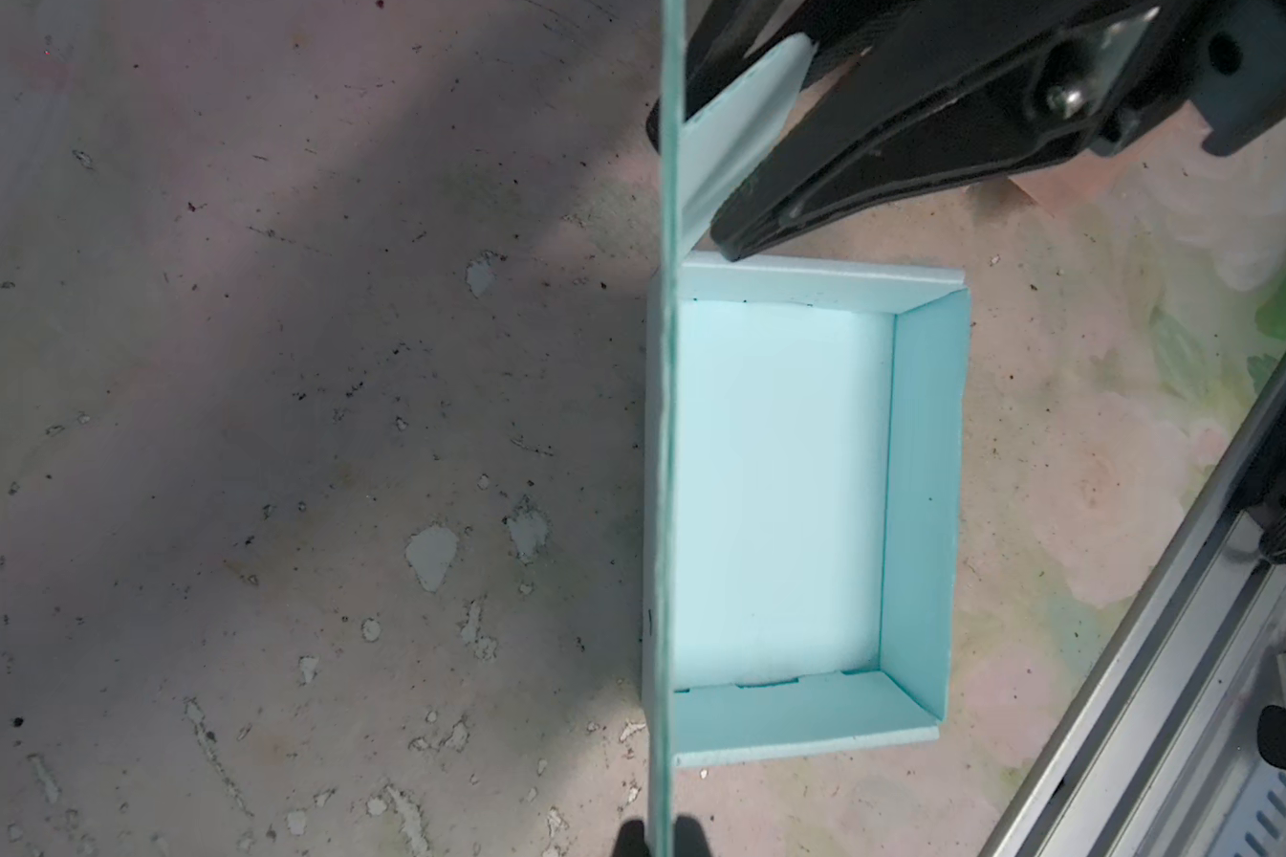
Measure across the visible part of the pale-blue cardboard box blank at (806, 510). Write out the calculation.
True span ≈ 10.3 cm
Edge pixels: (673, 508), (957, 514)
Span in pixels = √((957 − 673)² + (514 − 508)²) = 284 px
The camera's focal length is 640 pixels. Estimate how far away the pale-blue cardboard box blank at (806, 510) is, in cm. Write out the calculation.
Distance = focal length × true span / span in pixels = 640 × 10.3 / 284 = 23.2 cm
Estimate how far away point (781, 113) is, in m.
0.14
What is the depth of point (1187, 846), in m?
0.30
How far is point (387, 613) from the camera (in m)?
0.23
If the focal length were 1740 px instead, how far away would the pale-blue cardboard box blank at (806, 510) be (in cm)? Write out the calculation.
Distance = focal length × true span / span in pixels = 1740 × 10.3 / 284 = 63.1 cm
